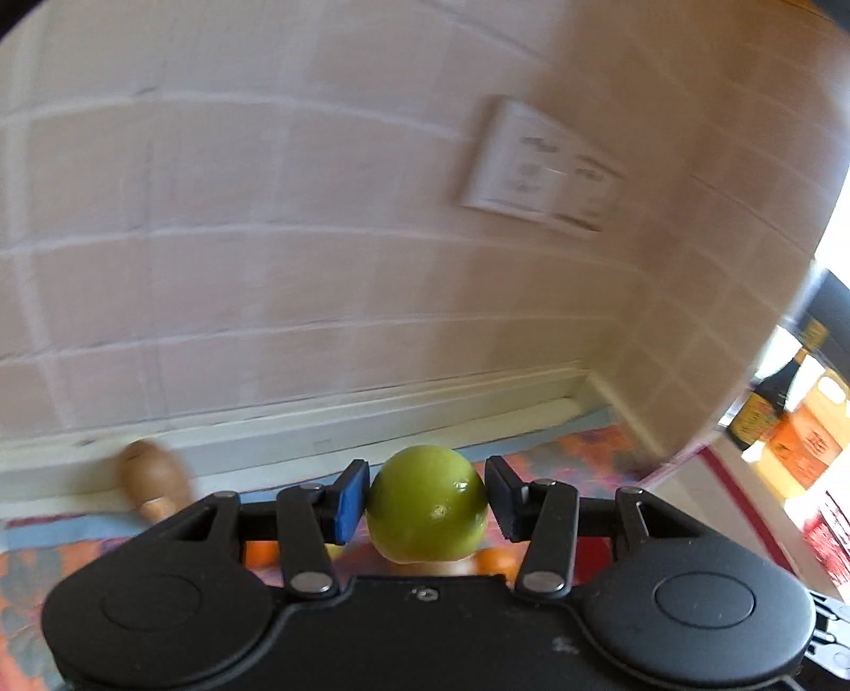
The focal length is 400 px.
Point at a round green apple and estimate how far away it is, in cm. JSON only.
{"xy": [426, 510], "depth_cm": 12.6}
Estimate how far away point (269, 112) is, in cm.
16.2
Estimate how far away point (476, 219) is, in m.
0.28
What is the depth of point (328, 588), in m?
0.06
